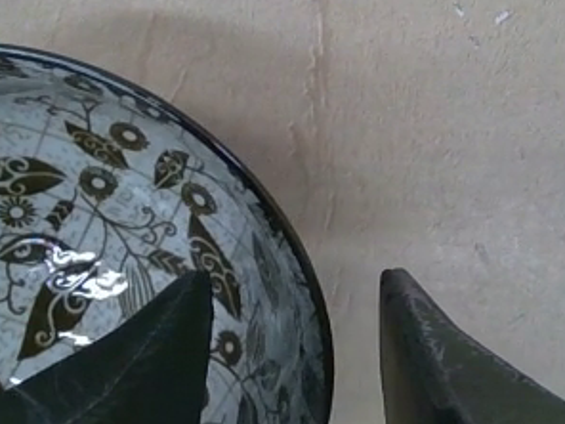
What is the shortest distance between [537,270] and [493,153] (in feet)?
0.109

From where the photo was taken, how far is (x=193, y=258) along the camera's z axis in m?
0.178

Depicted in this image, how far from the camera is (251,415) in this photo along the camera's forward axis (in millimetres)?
160

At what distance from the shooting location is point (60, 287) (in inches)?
7.23

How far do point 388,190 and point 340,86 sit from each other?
0.092ft

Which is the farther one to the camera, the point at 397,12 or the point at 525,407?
the point at 397,12

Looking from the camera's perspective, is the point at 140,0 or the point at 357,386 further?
the point at 357,386

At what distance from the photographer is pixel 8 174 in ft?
0.559

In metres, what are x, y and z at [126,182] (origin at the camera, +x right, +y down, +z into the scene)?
(-0.035, -0.007, 0.172)

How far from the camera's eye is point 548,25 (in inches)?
6.46

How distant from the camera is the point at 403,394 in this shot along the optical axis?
9.6 cm

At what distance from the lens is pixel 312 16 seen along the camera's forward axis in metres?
0.168

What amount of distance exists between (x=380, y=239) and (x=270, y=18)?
61 millimetres

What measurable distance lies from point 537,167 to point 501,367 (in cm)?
9.4

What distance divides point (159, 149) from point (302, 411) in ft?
0.204

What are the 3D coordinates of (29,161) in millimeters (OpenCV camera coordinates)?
(-56, -11, 169)

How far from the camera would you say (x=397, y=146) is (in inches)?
6.96

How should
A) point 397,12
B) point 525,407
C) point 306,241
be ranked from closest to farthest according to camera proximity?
point 525,407, point 397,12, point 306,241

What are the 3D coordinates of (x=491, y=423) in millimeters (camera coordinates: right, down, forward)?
(21, 21, 75)

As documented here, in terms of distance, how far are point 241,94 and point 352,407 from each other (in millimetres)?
89

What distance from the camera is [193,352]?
124 mm

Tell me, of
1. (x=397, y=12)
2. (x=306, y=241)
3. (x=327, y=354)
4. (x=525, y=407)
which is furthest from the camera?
(x=306, y=241)

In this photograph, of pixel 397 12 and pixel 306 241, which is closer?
pixel 397 12
